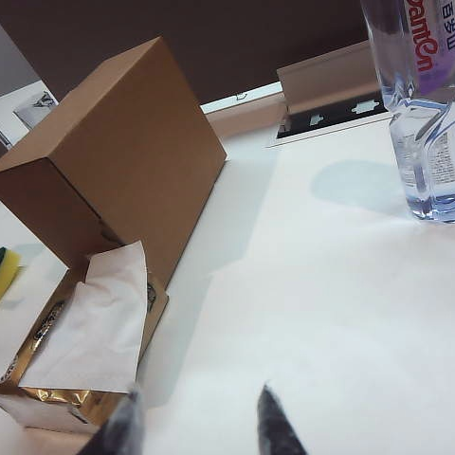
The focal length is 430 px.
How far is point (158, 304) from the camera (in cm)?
40.9
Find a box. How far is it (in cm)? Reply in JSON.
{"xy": [115, 181], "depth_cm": 39.1}
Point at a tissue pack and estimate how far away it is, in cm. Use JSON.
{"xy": [78, 352], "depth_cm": 33.7}
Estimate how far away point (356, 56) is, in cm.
56.9
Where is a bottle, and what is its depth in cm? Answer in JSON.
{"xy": [428, 115], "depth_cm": 29.7}
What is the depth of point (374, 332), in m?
0.312
